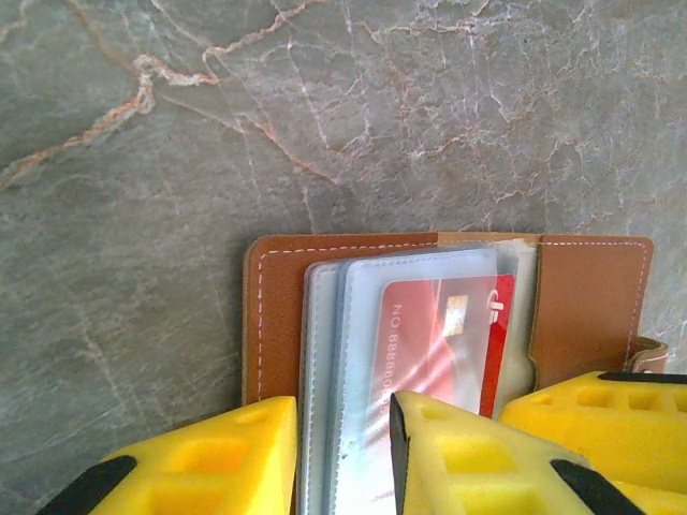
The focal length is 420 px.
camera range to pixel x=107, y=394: 3.1 inches
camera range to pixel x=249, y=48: 3.3 inches
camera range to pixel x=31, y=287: 2.7 inches
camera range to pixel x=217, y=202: 3.3 inches
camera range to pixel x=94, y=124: 2.8 inches
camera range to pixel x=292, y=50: 3.5 inches
